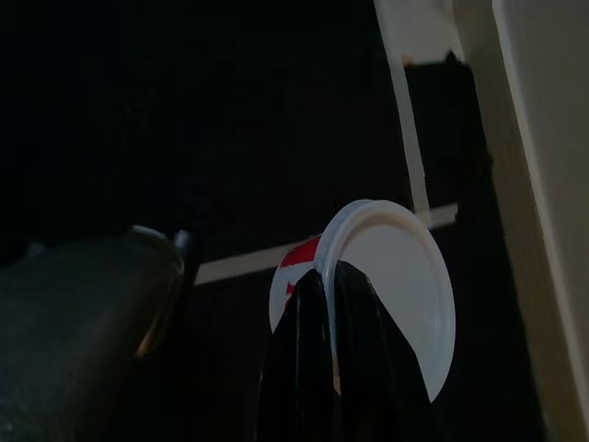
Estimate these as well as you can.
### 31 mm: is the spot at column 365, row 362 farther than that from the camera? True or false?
True.

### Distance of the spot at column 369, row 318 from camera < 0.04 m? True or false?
False.

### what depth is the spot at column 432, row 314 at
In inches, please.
About 5.8 in.

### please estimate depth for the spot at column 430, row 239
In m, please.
About 0.150 m.

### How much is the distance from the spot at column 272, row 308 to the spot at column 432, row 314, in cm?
About 6.4 cm.

